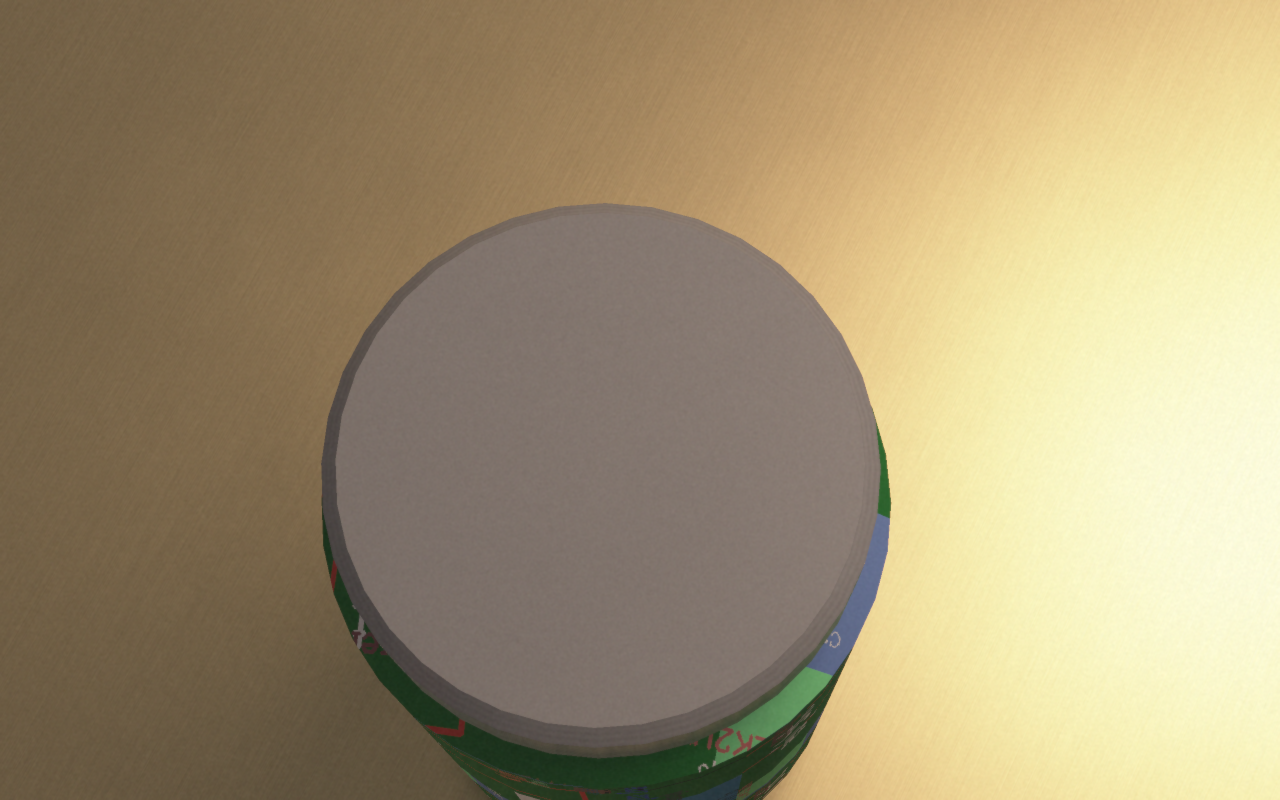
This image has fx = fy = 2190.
Question: Please report the distance between the lens and the jar near (606, 507). Answer in cm.
Answer: 25.4 centimetres

Question: depth from camera for point (1231, 416)
Answer in cm.
Answer: 39.5 centimetres

Question: Quick one: depth of point (493, 602) in cm?
Answer: 25.1 centimetres

